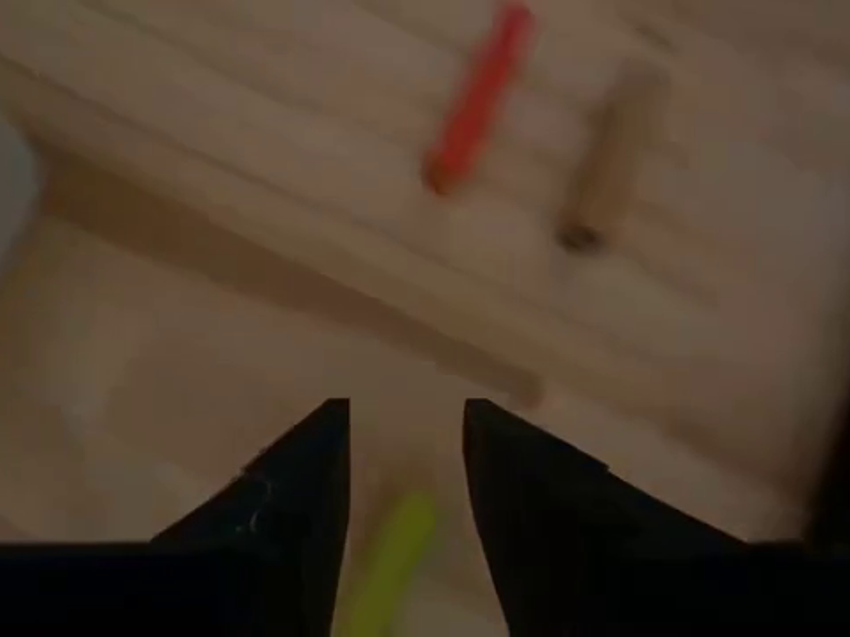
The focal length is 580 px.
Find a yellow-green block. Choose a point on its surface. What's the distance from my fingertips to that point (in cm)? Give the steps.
Where the fingertips would meet: at (411, 419), depth: about 10.9 cm
Yellow-green block: at (388, 552), depth: about 21.1 cm
Forward = object depth - fingertip depth = 21.1 - 10.9 = 10.2 cm
Right of the fingertips: about 0.1 cm
Down from the fingertips: about 6.7 cm
Straight-line distance = sqrt(forward^2 + right^2 + down^2) = sqrt(10.2^2 + 0.1^2 + 6.7^2) = 12.2 cm
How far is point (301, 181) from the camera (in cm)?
23.6
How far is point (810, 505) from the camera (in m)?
0.222
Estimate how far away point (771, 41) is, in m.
0.252
